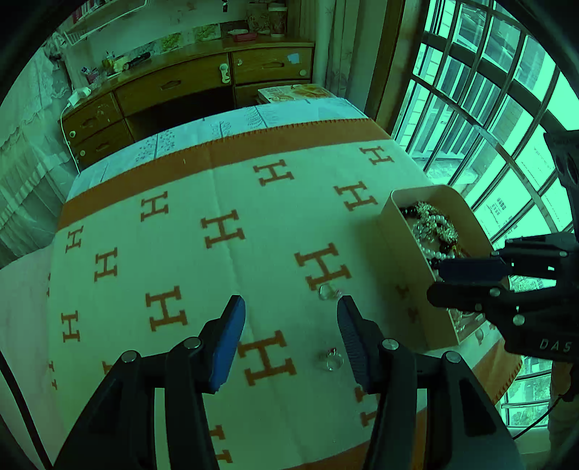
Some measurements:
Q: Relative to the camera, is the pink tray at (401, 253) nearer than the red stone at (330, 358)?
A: no
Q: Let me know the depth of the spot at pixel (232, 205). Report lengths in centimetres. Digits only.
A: 26.6
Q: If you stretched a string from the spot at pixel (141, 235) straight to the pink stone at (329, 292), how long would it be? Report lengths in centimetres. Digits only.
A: 24.0
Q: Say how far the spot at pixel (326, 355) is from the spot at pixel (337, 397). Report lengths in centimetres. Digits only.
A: 4.4
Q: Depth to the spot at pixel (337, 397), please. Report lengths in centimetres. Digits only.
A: 16.5
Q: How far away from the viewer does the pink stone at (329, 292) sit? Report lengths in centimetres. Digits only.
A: 21.6
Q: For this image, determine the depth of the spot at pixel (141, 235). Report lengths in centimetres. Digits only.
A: 24.3
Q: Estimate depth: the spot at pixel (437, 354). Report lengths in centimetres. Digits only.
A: 17.8
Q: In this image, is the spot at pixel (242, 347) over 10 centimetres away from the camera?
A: yes
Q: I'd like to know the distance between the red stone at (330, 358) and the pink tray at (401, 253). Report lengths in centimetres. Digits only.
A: 13.2
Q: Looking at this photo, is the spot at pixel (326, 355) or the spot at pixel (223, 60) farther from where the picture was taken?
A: spot at pixel (223, 60)
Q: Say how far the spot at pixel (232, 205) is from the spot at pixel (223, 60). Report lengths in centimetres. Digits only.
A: 76.6
